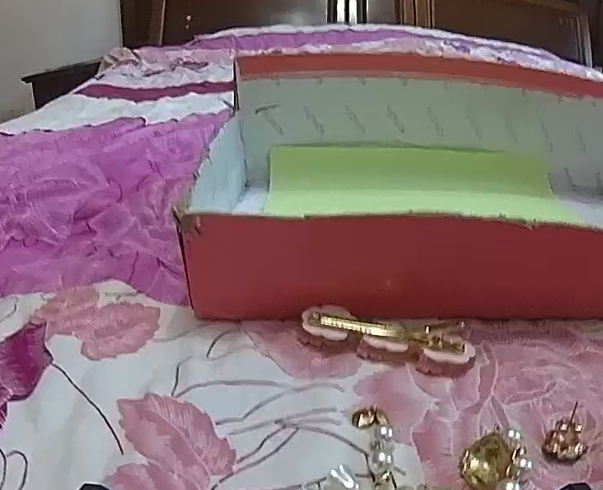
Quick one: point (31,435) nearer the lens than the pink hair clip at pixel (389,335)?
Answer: Yes
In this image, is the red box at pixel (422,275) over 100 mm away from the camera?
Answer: Yes
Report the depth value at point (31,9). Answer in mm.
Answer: 1864
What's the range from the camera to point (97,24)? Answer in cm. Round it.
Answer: 192
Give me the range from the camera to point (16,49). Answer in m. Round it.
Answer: 1.94
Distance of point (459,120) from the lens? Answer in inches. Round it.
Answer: 12
